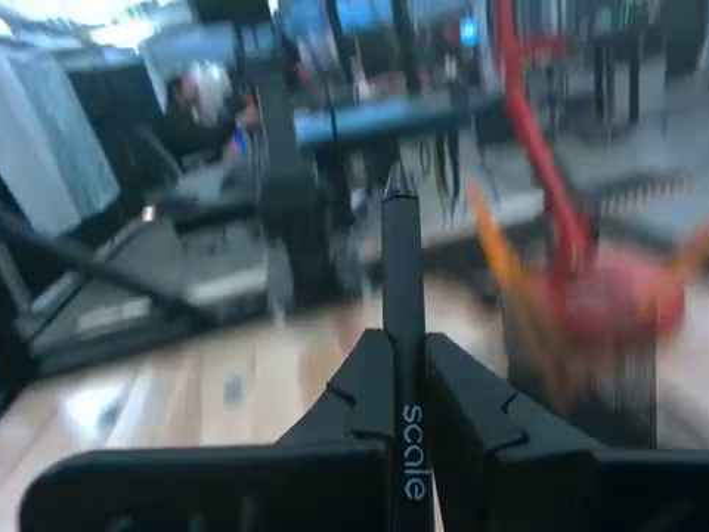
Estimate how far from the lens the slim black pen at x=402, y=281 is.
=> Roughly 10.6 centimeters
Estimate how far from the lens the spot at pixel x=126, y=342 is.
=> Roughly 58.2 centimeters
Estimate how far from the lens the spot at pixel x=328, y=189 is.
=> Roughly 54.9 centimeters
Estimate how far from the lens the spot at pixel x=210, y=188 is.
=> Roughly 108.7 centimeters
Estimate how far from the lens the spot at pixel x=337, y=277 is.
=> Roughly 58.4 centimeters
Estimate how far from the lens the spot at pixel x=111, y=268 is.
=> Roughly 54.3 centimeters
